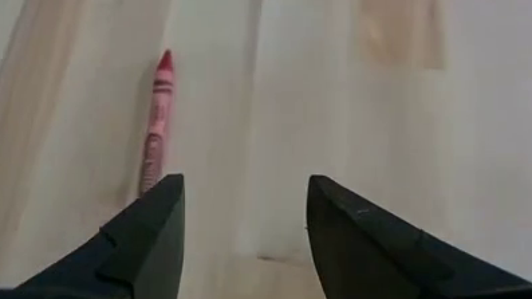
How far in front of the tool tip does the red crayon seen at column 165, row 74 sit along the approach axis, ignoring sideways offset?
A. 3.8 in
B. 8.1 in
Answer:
A
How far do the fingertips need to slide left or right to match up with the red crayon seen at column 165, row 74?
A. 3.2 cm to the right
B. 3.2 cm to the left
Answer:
B
